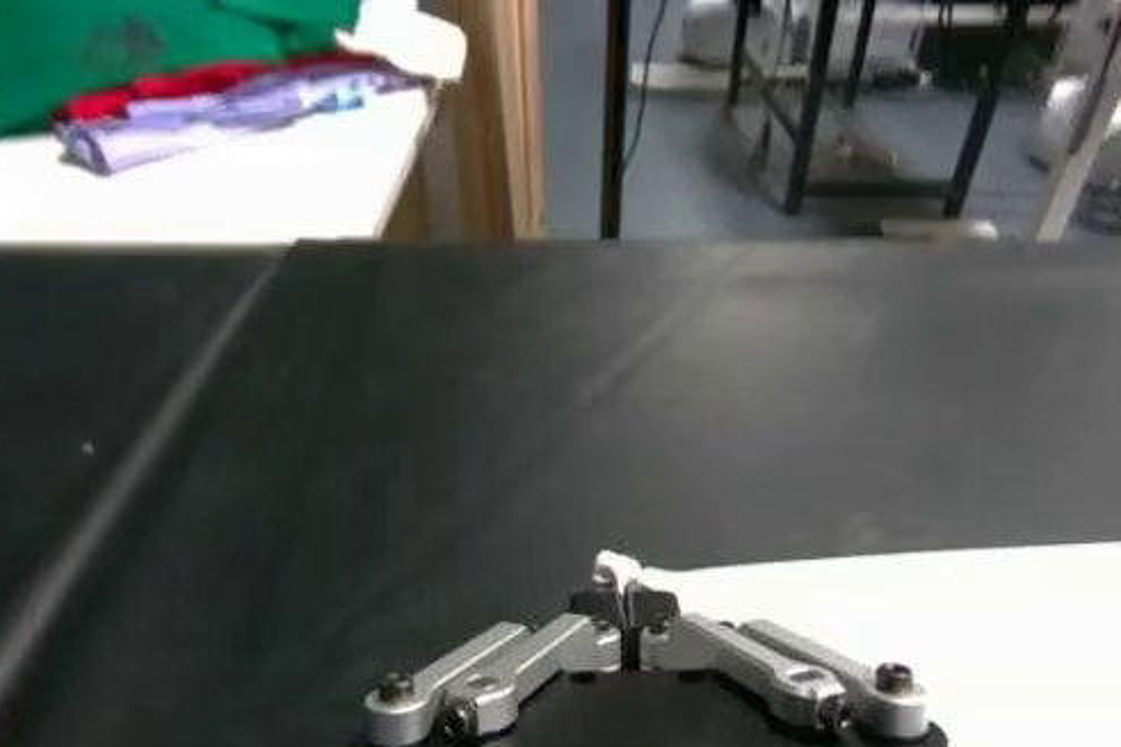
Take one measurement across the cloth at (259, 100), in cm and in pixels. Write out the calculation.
True size ≈ 23.0 cm
Opposite edges: (67, 152), (378, 69)
Size in pixels = √((378 - 67)² + (152 - 69)²) = 322 px
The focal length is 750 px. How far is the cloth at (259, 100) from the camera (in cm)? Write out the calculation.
Distance from the camera = focal length · true size / size in pixels = 750 · 23.0 / 322 = 53.6 cm
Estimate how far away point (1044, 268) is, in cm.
39.0
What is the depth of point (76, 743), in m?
0.198
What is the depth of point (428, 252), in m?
0.396
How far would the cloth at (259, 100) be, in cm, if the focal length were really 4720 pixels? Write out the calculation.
Distance from the camera = focal length · true size / size in pixels = 4720 · 23.0 / 322 = 337.1 cm
